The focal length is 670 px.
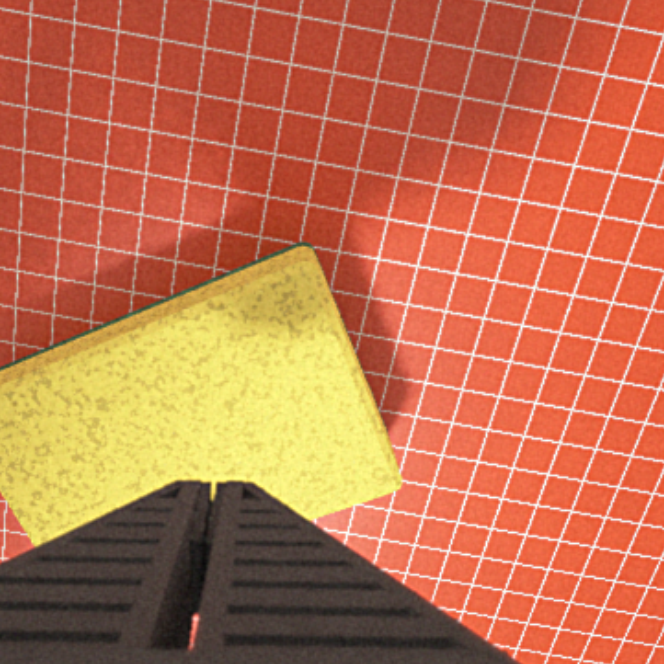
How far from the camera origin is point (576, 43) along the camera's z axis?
0.177m

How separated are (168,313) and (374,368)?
0.066 meters

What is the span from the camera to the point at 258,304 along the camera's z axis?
0.161 meters

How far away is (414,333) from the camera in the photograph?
19.7 centimetres

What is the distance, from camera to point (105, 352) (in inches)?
6.38

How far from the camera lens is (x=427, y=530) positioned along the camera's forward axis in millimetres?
218

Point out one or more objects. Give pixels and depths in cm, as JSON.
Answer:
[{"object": "sponge", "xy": [190, 403], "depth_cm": 16.7}]

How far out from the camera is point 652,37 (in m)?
0.178

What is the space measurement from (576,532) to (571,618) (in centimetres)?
3.4

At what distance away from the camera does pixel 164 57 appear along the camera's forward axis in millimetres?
171

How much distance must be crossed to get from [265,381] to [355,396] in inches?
0.91

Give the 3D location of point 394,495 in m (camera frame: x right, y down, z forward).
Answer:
(0.020, 0.052, 0.213)

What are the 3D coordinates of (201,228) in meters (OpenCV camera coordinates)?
(-0.037, -0.029, 0.185)

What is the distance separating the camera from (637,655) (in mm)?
236
